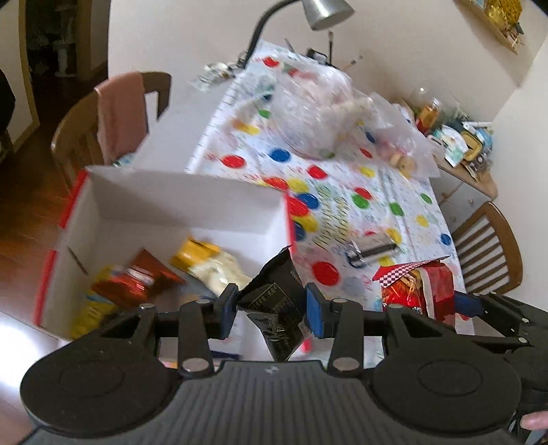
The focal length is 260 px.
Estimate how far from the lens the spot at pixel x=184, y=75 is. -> Looks like 0.852 m.
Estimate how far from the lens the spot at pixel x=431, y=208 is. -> Looks like 0.637 m.
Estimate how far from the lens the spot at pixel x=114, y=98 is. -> Looks like 0.527 m.
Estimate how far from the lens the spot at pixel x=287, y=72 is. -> Looks like 0.520 m.
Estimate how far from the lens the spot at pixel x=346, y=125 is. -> Looks like 0.507 m.
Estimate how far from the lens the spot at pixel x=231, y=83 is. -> Looks like 0.696 m.
